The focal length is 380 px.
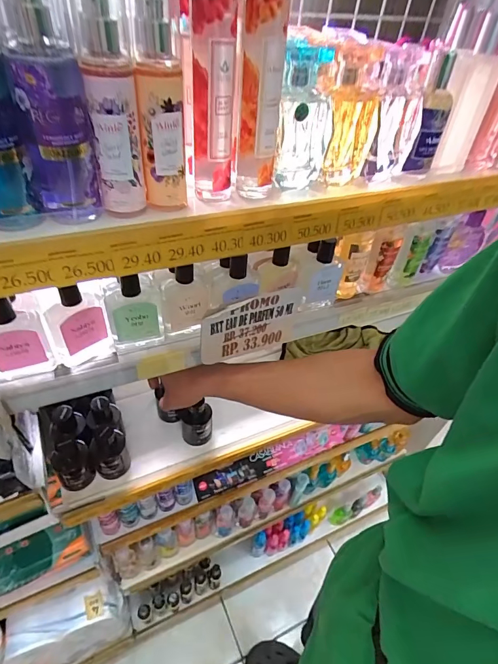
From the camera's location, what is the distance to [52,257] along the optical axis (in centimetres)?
27.8

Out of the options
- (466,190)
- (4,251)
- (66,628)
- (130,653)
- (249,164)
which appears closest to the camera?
(4,251)

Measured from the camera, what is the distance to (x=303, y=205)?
0.344 meters

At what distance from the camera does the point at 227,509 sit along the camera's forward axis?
34.85 inches

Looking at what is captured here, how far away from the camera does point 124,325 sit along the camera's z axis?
436 mm

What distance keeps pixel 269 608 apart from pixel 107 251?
123.9 cm

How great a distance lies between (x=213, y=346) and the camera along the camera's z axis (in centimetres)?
46.7

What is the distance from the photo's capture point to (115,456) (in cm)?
55.5

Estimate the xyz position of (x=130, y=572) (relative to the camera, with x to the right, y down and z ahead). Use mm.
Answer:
(-273, 554, 865)

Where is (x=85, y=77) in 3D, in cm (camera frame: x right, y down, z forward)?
(-11.3, -17.6, 26.5)

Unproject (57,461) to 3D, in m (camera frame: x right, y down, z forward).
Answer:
(-0.269, 0.182, 0.528)

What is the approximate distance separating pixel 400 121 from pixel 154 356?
1.219 feet

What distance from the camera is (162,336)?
47.9 cm

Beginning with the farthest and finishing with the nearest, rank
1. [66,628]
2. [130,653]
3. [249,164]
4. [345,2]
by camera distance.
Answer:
[130,653] → [66,628] → [345,2] → [249,164]

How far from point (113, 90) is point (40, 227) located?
0.118 m

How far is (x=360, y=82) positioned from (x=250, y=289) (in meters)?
0.233

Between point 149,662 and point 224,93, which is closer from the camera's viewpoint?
point 224,93

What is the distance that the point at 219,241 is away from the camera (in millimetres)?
330

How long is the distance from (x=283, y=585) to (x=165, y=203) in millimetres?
1237

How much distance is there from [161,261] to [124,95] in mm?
119

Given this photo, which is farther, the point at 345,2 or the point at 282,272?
the point at 345,2

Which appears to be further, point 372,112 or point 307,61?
point 372,112

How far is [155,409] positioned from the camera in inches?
26.22
